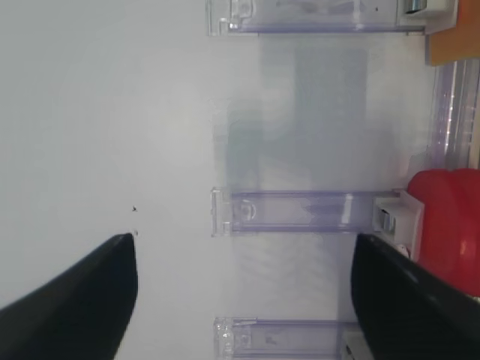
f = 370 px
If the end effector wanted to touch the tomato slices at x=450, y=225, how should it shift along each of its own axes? Right 122 mm, down 42 mm, forward 83 mm
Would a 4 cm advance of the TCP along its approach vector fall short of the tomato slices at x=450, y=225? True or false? True
